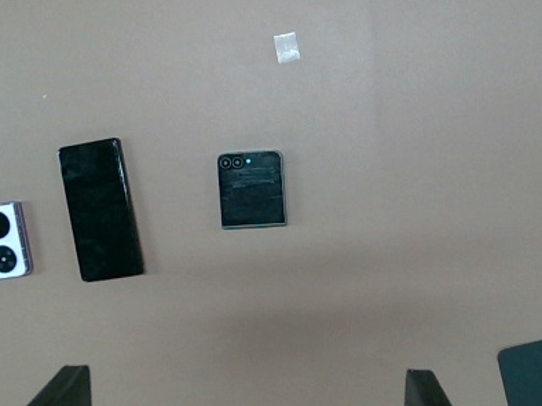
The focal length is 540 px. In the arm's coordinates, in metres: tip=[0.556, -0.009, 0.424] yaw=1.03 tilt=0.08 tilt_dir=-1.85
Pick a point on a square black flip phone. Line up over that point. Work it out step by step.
Square black flip phone: at (249, 176)
Spot straight below the gripper: (303, 193)
Error right in the image ≈ -0.060 m
Error up in the image ≈ 0.020 m
Image right, in the arm's axes = (cos(yaw), sin(yaw)) = (cos(1.03), sin(1.03)) = (0.515, 0.857)
Image up, in the arm's axes = (-sin(yaw), cos(yaw)) = (-0.857, 0.515)
Move = error right * image right + error up * image up = -0.060 * (0.515, 0.857) + 0.020 * (-0.857, 0.515) = (-0.048, -0.041) m
Goal = tip + move = (0.556, -0.009) + (-0.048, -0.041) = (0.508, -0.050) m
Length of the move = sqrt((-0.048)^2 + (-0.041)^2) = 0.063 m
Lined up to begin with (within 0.02 m)? 0.063 >= 0.02, so no
